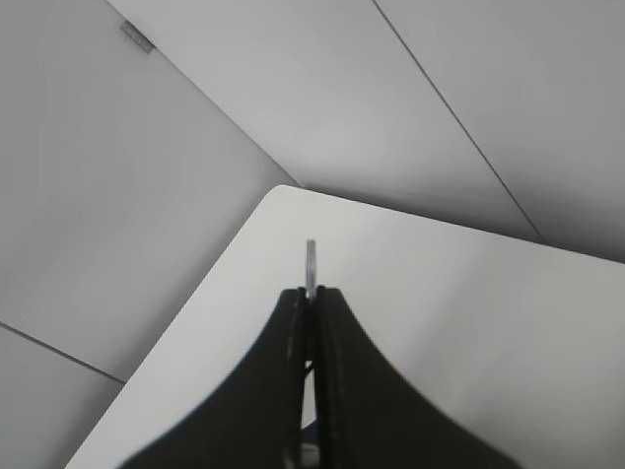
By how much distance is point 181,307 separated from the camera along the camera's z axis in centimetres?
72.6

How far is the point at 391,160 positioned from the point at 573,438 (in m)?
0.279

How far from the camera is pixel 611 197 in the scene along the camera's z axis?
314mm

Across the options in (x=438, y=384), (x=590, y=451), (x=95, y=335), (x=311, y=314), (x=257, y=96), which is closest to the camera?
(x=311, y=314)

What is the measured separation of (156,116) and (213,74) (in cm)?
12.0

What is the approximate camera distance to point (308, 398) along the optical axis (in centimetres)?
10.4

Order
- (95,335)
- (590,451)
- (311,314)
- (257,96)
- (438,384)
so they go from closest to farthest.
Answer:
(311,314)
(590,451)
(438,384)
(257,96)
(95,335)

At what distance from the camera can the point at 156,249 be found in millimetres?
685

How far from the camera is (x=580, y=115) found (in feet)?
0.881

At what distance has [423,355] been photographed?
14.60 inches

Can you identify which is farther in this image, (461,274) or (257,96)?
(257,96)

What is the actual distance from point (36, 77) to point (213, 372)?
0.400 m

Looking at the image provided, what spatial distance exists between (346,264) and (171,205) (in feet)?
0.994

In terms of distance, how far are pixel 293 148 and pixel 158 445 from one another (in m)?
0.575

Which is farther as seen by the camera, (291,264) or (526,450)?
(291,264)

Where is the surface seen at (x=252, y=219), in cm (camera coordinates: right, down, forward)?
(-8.9, -2.3, 72.0)

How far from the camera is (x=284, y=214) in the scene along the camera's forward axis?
2.156 ft

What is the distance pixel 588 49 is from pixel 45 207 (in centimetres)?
60.0

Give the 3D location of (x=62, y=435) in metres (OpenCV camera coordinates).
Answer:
(-0.343, 0.277, 0.683)

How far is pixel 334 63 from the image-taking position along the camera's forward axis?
0.377 meters

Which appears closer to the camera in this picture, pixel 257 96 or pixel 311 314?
pixel 311 314

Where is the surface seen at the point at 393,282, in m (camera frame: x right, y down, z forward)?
(0.073, 0.043, 0.436)

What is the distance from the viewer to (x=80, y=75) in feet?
1.923
